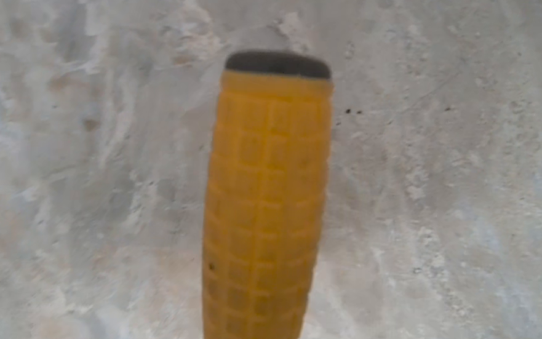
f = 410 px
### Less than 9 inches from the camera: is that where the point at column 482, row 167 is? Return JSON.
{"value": true}

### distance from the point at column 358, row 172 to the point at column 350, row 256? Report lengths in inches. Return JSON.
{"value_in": 1.1}

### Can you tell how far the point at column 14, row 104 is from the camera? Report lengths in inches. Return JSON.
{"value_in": 5.6}

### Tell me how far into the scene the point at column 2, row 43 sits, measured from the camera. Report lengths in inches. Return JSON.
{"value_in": 5.6}

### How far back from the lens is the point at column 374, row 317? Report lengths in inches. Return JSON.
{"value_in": 6.0}

